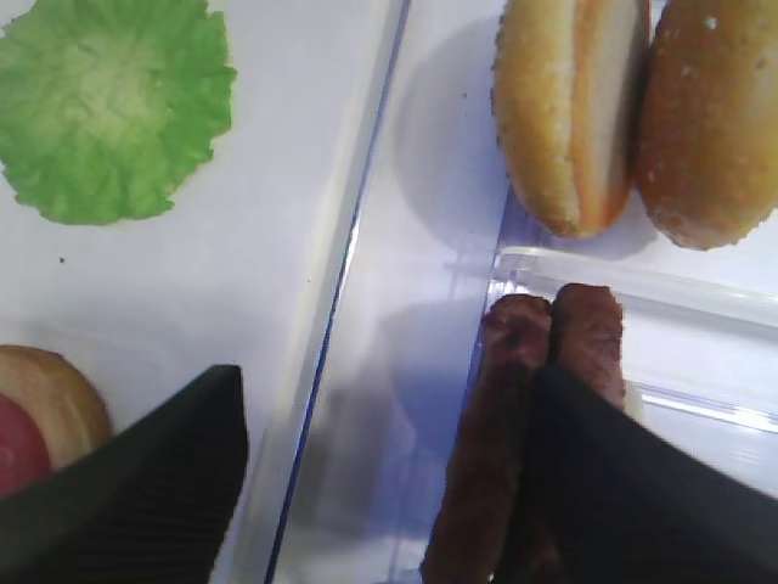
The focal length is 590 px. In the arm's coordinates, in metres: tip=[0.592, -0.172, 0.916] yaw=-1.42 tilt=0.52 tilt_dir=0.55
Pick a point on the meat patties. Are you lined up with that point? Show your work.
Meat patties: pixel (516, 427)
Spot straight below the gripper: (447, 367)
Error right in the image ≈ 0.024 m
Error up in the image ≈ -0.007 m
Image right, in the arm's axes = (cos(yaw), sin(yaw)) = (cos(-1.42), sin(-1.42)) = (0.150, -0.989)
Image up, in the arm's axes = (-sin(yaw), cos(yaw)) = (0.989, 0.150)
Move = error right × image right + error up × image up = 0.024 × (0.150, -0.989) + (-0.007) × (0.989, 0.150) = (-0.003, -0.025) m
New position = tip + move = (0.592, -0.172) + (-0.003, -0.025) = (0.589, -0.197) m
Distance to move = √((-0.003)² + (-0.025)²) = 0.025 m
Lined up (within 0.02 m)? 0.025 ≥ 0.02, so no
